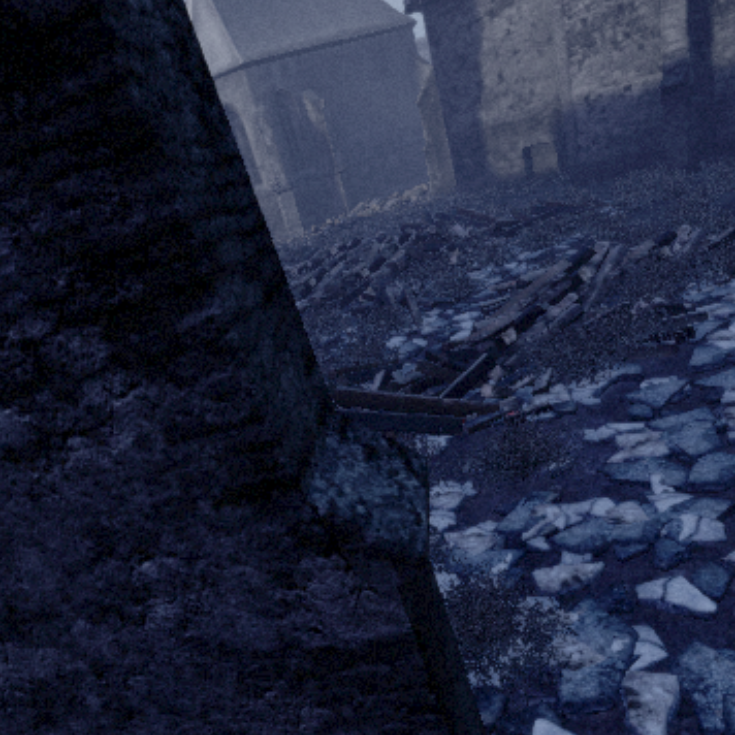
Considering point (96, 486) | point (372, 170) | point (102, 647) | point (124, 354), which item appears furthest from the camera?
point (372, 170)

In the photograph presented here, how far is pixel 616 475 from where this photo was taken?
19.0ft

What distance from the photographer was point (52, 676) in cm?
191

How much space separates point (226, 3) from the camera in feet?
109

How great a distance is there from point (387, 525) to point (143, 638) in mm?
820

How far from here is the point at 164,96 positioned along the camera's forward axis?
1.57 meters

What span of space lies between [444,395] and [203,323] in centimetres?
655

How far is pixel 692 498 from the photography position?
5.13 meters

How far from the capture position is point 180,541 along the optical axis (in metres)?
1.75

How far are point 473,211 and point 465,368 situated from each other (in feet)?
42.4

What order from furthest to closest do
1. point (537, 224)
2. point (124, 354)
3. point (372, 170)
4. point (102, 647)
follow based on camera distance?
1. point (372, 170)
2. point (537, 224)
3. point (102, 647)
4. point (124, 354)

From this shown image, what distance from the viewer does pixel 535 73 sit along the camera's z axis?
78.2 ft

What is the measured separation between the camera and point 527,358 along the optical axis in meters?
8.80

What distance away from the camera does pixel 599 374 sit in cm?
790

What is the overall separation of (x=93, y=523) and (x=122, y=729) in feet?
2.59

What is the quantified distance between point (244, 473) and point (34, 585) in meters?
0.75

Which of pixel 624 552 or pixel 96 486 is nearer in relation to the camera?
pixel 96 486

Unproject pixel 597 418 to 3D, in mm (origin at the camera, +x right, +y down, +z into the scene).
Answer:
(2406, 583, 7062)

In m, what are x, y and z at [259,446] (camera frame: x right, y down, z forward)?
(-0.28, 0.21, 1.66)

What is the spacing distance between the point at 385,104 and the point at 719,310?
30534 millimetres

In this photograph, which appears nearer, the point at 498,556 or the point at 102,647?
the point at 102,647

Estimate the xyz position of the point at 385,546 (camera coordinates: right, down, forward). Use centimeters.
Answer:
(5, 48, 172)

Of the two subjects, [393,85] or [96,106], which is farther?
[393,85]
